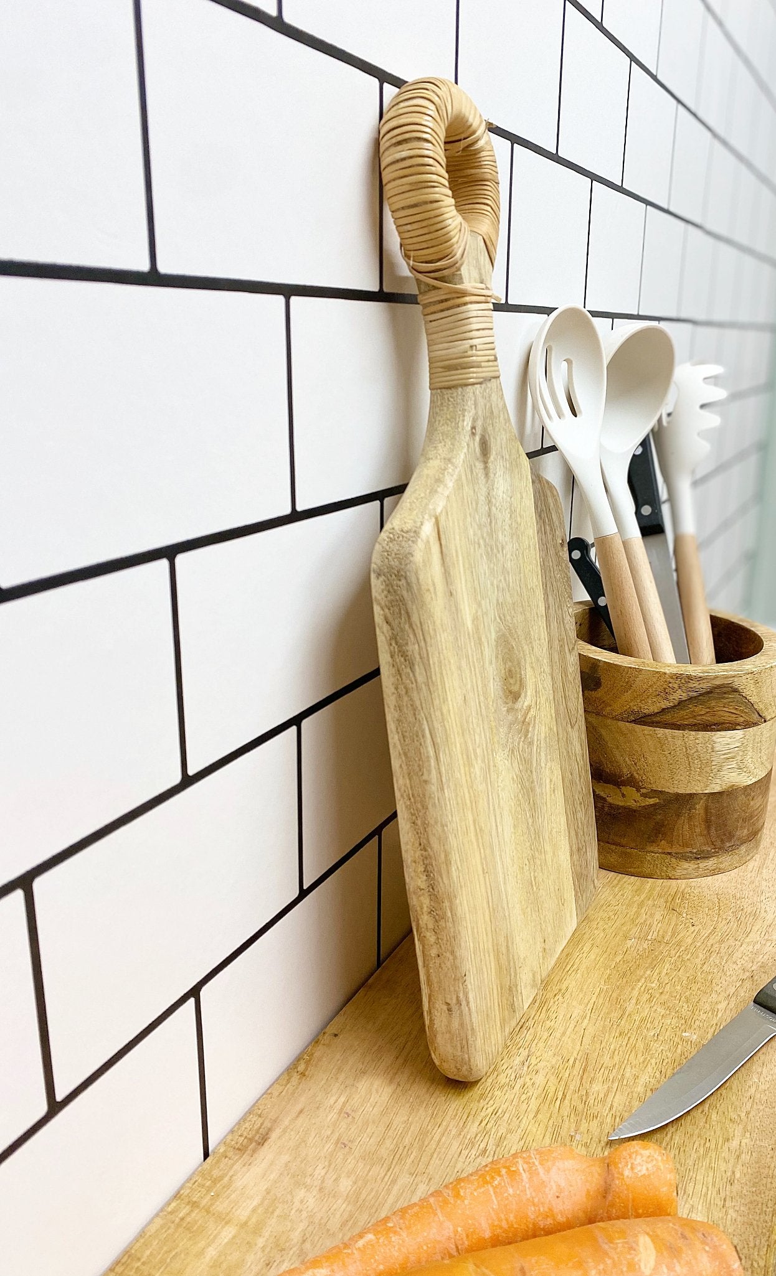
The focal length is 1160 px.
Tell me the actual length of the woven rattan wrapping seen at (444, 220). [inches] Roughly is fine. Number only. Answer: 5
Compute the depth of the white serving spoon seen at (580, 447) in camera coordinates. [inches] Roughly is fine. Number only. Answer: 24
